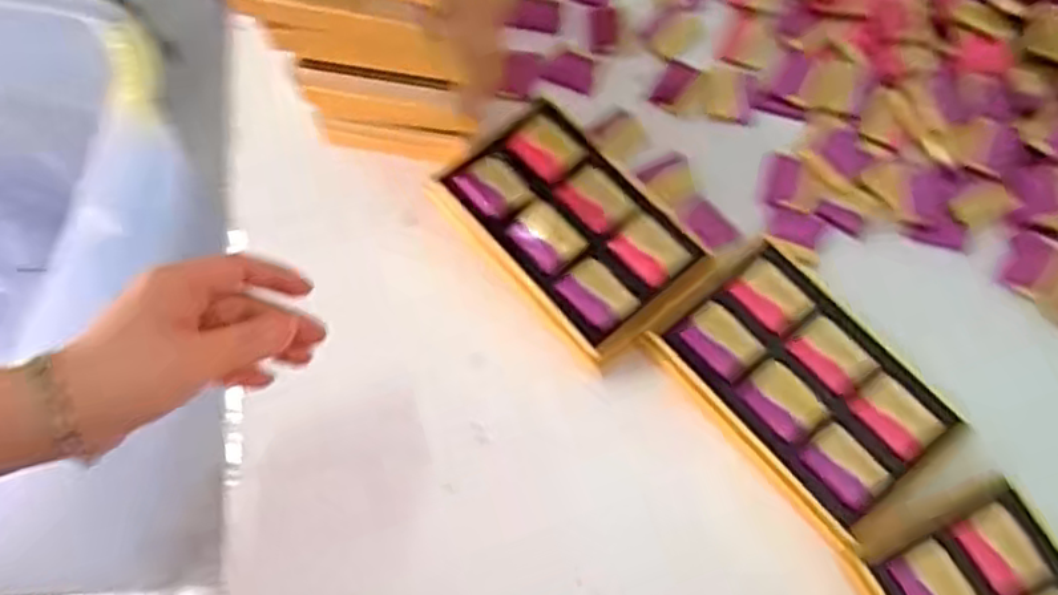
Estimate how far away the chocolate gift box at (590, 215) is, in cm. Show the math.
Edge pixels: (488, 139), (659, 316)
True span ≈ 16.0 cm
Apparent span = √((659 − 488)² + (316 − 139)²) = 246 px
Focal length ≈ 890 px
Distance from the camera = focal length × true span / apparent span = 890 × 16.0 / 246 = 57.9 cm
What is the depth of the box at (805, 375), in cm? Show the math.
Edge pixels: (703, 284), (900, 481)
True span ≈ 16.3 cm
Apparent span = √((900 − 703)² + (481 − 284)²) = 279 px
Distance from the camera = focal length × true span / apparent span = 890 × 16.3 / 279 = 52.0 cm
